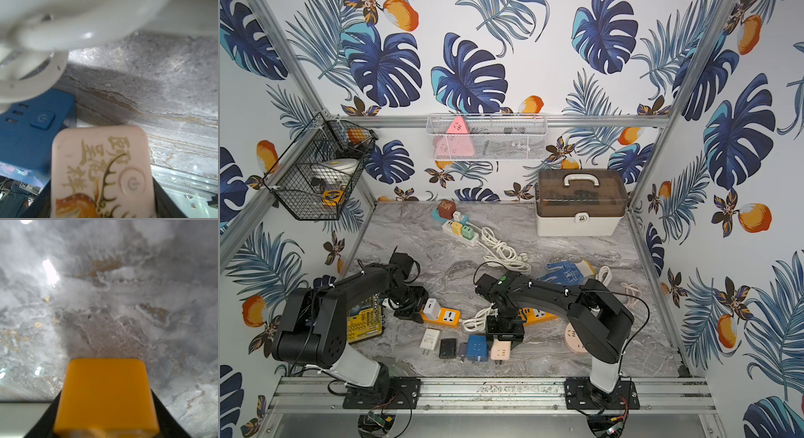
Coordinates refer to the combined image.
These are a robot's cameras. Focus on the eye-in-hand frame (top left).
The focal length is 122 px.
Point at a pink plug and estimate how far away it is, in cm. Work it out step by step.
Pixel: (100, 169)
Edge pixels: (51, 171), (151, 171)
Span in pixels = 151 - 51 = 100 px
True span ≈ 5.4 cm
Depth = focal length × true span / span in pixels = 122 × 5.4 / 100 = 6.6 cm
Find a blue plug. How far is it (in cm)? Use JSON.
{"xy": [9, 135], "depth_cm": 7.5}
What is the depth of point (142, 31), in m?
0.06
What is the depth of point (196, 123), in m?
0.10
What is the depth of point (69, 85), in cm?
9.7
